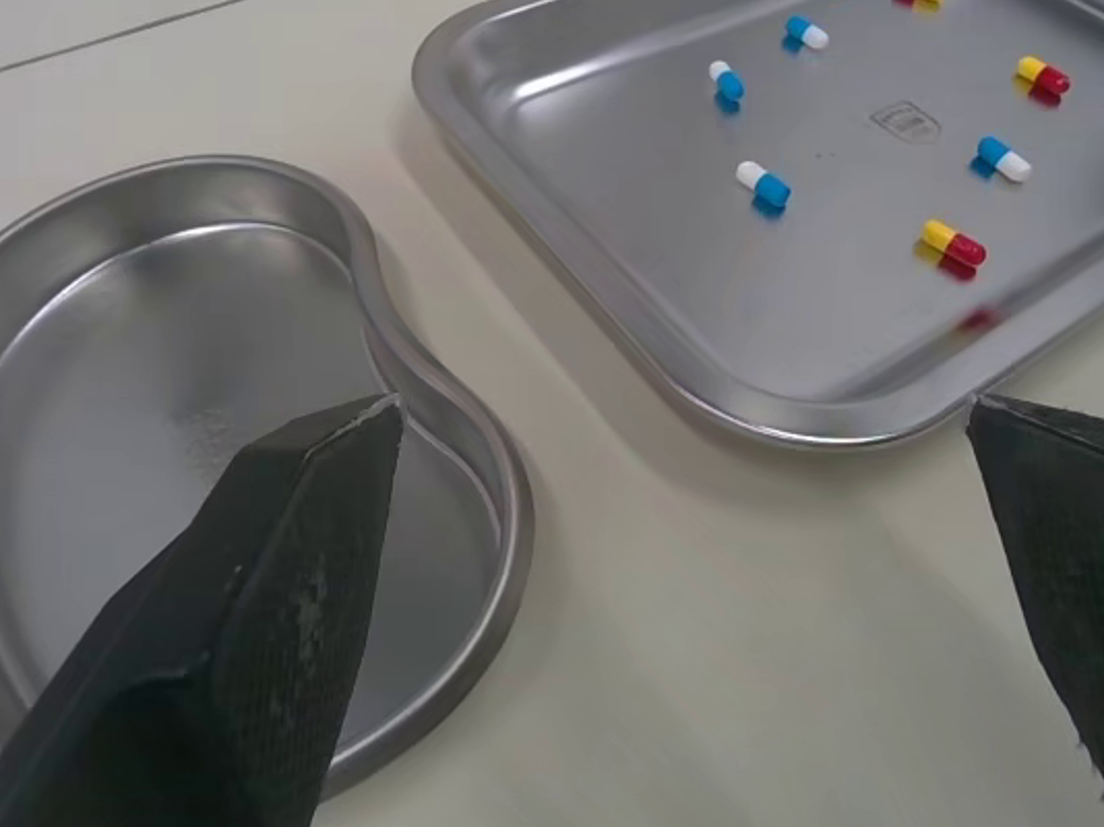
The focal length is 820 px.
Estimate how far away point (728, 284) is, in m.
0.24
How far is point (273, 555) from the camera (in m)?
0.07
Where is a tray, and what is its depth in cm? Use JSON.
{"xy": [805, 327], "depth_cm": 22.7}
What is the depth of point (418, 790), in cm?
15.4
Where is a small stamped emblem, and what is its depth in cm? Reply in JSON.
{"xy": [900, 120], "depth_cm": 29.1}
